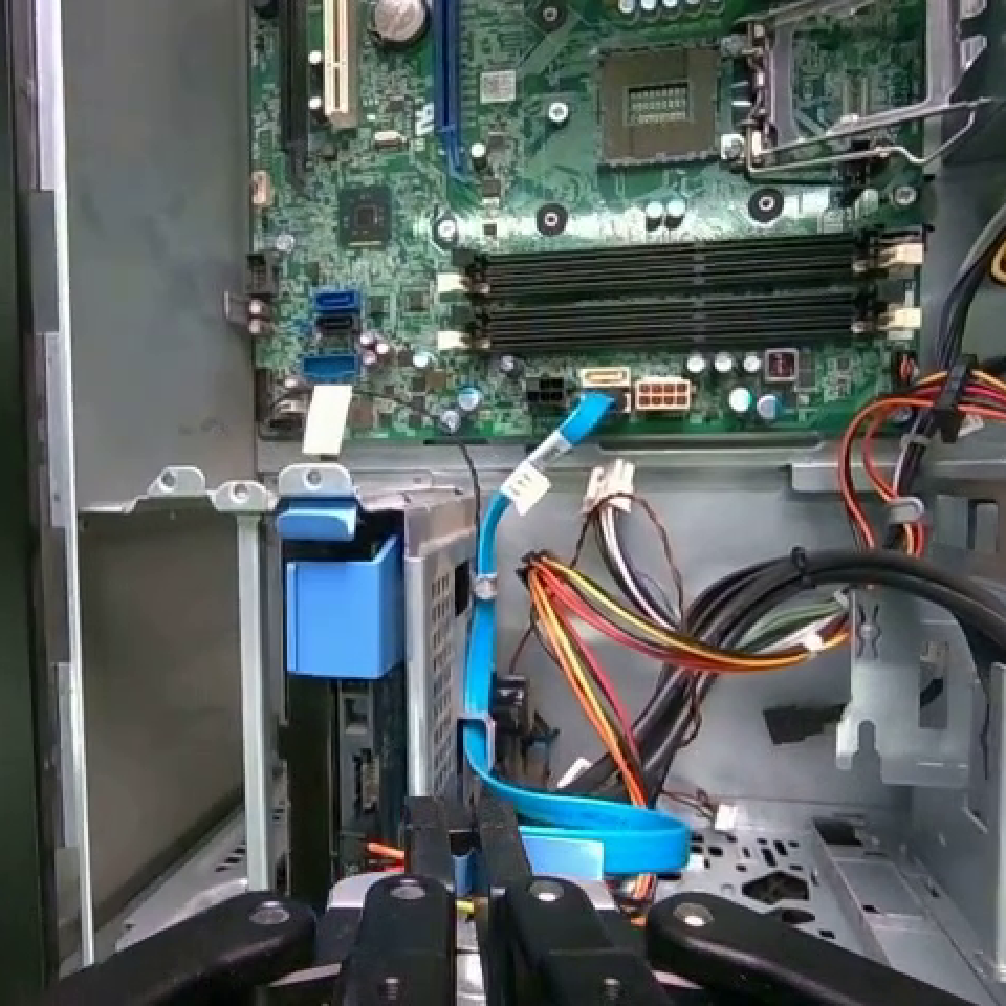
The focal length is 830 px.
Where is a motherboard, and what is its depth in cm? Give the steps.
Location: (527, 204)
Edge pixels: (254, 221), (921, 221)
Size in pixels = 921 - 254 = 667 px
True size: about 24.4 cm
Distance = focal length * true size / size in pixels = 830 * 24.4 / 667 = 30.4 cm
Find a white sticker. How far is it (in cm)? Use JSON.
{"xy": [332, 399], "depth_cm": 27.2}
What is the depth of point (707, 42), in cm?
29.0
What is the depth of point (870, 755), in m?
0.256
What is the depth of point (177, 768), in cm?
27.6
